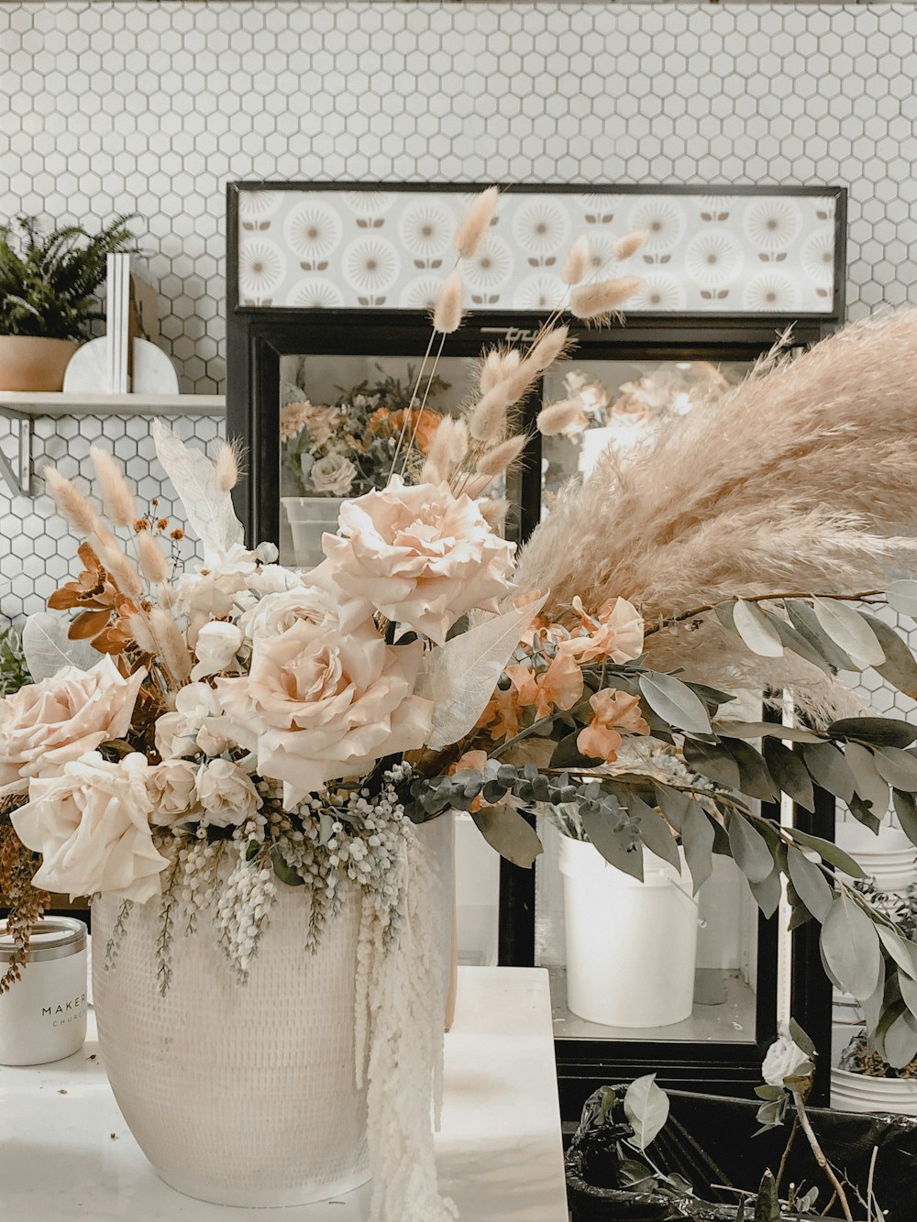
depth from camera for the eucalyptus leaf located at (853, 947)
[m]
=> 0.969 meters
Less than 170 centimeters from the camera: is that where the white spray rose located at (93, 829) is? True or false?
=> True
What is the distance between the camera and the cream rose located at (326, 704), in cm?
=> 94.3 centimeters
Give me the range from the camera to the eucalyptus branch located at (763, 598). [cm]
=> 99.5 centimeters
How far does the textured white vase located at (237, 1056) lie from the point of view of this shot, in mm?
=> 1038 millimeters
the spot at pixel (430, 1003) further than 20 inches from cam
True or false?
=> True
